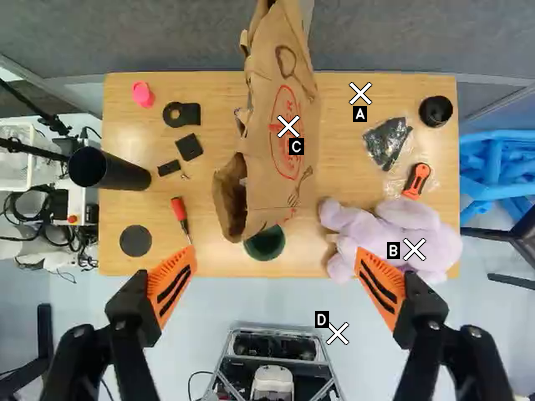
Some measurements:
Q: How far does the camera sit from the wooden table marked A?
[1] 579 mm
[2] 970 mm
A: 1
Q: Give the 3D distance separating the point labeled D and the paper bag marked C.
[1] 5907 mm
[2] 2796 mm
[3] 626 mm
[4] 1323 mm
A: 4
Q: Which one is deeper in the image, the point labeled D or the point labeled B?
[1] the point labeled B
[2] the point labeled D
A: 2
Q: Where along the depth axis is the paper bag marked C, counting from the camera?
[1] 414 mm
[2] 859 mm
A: 1
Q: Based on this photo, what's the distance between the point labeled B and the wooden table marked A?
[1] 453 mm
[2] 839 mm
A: 1
